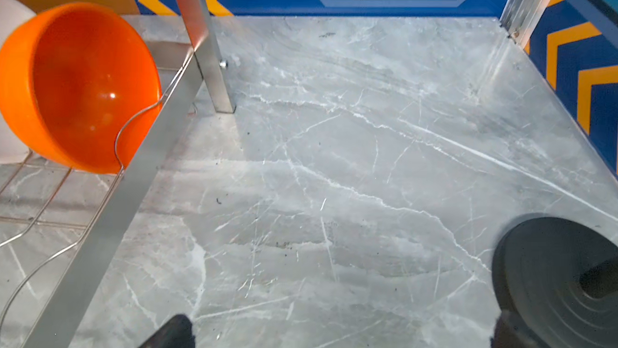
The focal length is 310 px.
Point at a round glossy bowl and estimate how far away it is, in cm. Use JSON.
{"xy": [77, 77], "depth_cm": 25.1}
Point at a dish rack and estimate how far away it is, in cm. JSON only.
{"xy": [15, 233], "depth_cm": 24.7}
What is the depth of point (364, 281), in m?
0.239
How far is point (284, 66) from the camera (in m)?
0.390
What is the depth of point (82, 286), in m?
0.179
